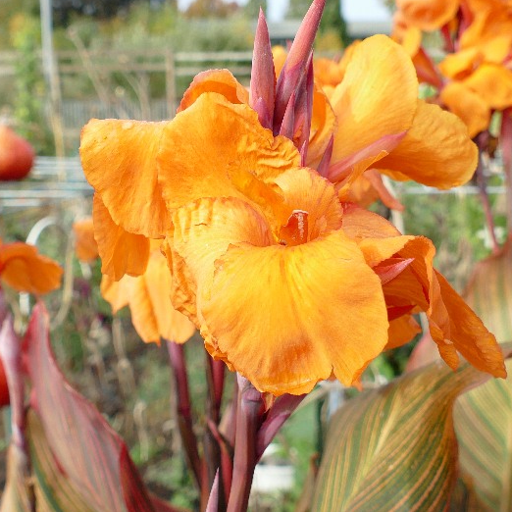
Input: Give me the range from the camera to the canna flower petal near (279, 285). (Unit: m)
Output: 0.242 m
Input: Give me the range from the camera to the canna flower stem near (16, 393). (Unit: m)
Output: 0.387 m
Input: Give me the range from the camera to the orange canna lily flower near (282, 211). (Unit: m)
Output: 0.266 m
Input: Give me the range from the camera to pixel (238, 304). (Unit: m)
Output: 0.237 m
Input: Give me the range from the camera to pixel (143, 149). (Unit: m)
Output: 0.265 m
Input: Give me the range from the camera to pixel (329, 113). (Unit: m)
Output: 0.284 m
